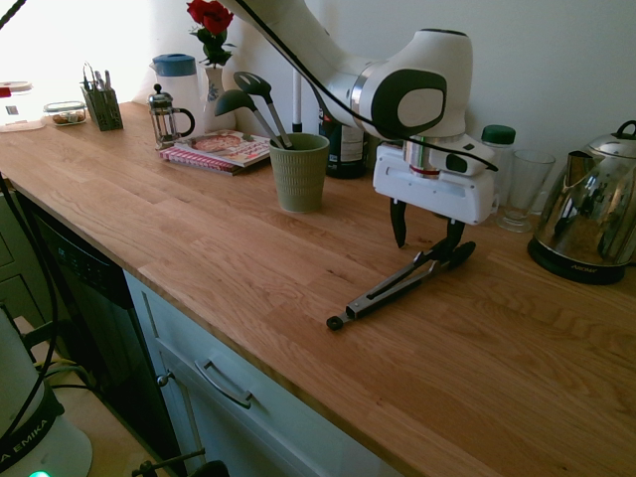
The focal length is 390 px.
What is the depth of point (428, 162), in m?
0.560
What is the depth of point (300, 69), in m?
0.525
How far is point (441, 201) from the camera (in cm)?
59.4
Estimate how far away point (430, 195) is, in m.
0.604
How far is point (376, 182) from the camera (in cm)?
67.7
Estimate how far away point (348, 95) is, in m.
0.512
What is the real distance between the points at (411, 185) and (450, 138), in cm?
10.3
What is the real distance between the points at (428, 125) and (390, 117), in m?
0.062
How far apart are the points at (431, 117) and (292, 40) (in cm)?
19.9
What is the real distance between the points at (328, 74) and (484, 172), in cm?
25.7
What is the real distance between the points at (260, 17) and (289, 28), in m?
0.092
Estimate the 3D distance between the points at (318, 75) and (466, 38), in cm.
19.5
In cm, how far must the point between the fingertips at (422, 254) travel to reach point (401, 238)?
4.6
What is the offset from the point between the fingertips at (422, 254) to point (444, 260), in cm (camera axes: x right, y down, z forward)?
2.4, 0.8, -4.5
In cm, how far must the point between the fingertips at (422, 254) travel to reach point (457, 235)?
8.2
